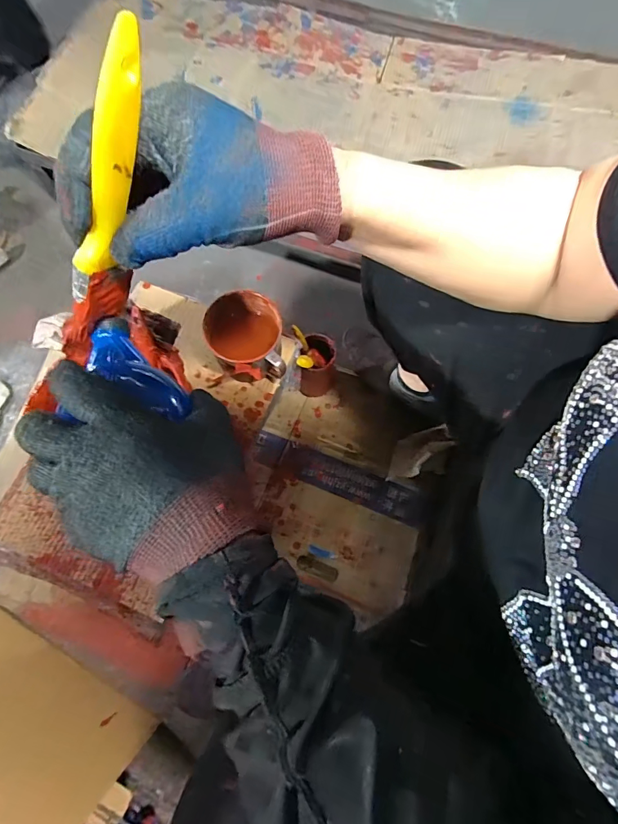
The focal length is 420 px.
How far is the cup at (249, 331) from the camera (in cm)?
53.8
